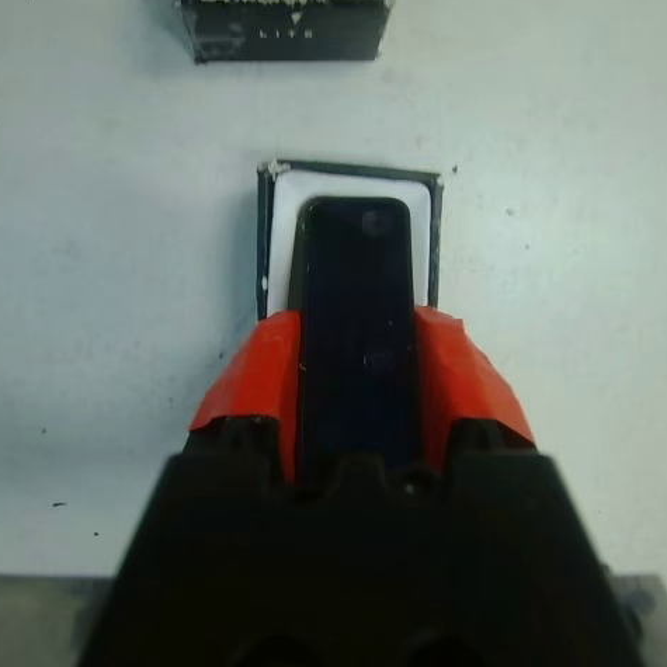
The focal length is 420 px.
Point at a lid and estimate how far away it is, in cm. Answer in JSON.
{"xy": [280, 28], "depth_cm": 11.0}
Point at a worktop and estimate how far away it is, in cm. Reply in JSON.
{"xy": [619, 274], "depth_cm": 14.7}
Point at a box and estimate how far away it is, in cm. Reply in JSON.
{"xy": [266, 232], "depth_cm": 10.8}
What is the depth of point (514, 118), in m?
0.137
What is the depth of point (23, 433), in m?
0.125
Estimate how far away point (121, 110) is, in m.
0.121
